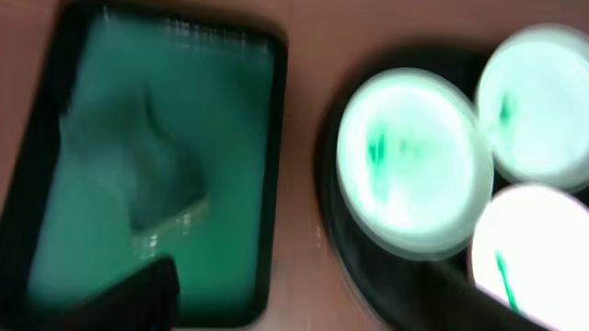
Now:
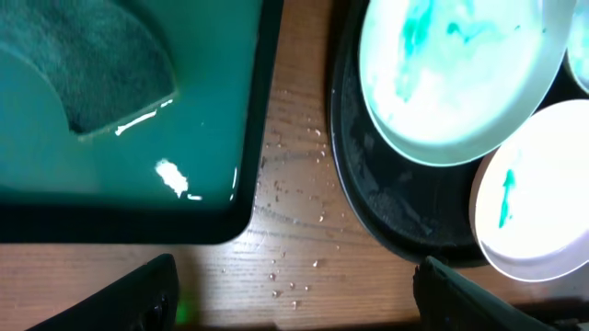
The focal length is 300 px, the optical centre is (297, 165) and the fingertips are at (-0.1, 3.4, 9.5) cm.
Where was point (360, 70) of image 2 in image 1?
[342, 179]
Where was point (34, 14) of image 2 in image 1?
[125, 159]
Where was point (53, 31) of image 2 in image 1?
[135, 166]
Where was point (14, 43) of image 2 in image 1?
[108, 178]
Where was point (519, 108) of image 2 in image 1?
[477, 199]
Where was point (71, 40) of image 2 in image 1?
[145, 171]
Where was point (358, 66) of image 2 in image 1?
[340, 176]
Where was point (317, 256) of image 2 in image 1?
out of view
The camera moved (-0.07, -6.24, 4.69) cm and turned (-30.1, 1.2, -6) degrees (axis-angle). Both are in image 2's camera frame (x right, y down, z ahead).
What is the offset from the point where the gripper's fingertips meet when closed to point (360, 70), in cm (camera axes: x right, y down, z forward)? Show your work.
In image 1: (342, 179)
Lens distortion: small
Corrected for the turn = (342, 179) rotated by (30.1, -1.2, 6) degrees = (348, 15)
Disparity in y = 15 - 70 = -55 px
Pixels from centre = 15 - 165 = -150 px
Depth = (focal length * move down - pixels from centre * move ahead) / disparity = (300 * (-6.24) - (-150) * 4.69) / (-55) = (-1872 - (-703.5)) / (-55) = -1168.5 / (-55) = 21.2 cm
Right of the camera = (x - centre x) * depth / focal length = (360 - 297) * 21.2 / 300 = 4.5 cm
Down from the camera = (y - centre y) * depth / focal length = (70 - 165) * 21.2 / 300 = -6.7 cm
From the fingertips = (right, down, depth) - fingertips = (4.5, -6.7, 21.2) - (-0.1, 3.4, 9.5) = (4.6, -10.1, 11.7) cm
Would the fingertips close on that exact spot? no
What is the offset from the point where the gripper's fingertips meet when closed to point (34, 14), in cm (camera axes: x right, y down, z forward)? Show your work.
In image 1: (125, 159)
Lens distortion: small
Corrected for the turn = (125, 159) rotated by (30.1, -1.2, 6) degrees = (94, -43)
Disparity in x = 94 - 34 = 60 px
Pixels from centre = 94 - 297 = -203 px
Depth = (focal length * move right - pixels from centre * move ahead) / disparity = (300 * (-0.07) - (-203) * 4.69) / 60 = (-21 - (-952.07)) / 60 = 931.07 / 60 = 15.5 cm
Right of the camera = (x - centre x) * depth / focal length = (34 - 297) * 15.5 / 300 = -13.6 cm
Down from the camera = (y - centre y) * depth / focal length = (14 - 165) * 15.5 / 300 = -7.8 cm
From the fingertips = (right, down, depth) - fingertips = (-13.6, -7.8, 15.5) - (-0.1, 3.4, 9.5) = (-13.5, -11.2, 6.0) cm
Would the fingertips close on that exact spot? no
